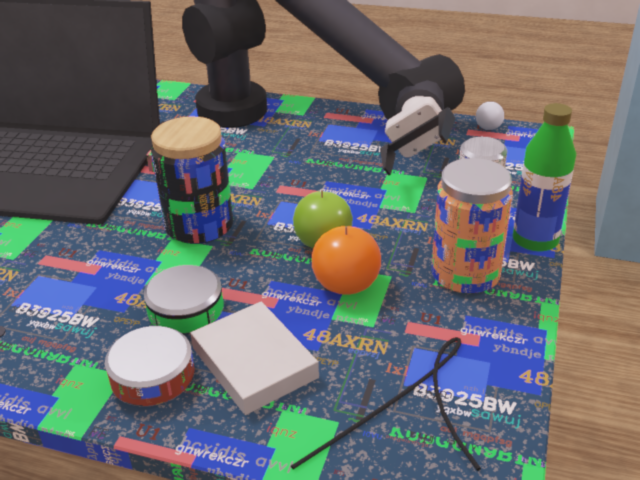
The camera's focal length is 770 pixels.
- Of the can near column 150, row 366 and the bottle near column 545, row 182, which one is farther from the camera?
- the bottle
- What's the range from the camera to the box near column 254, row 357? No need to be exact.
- ~77 centimetres
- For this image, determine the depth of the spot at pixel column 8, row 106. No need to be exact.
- ~120 centimetres
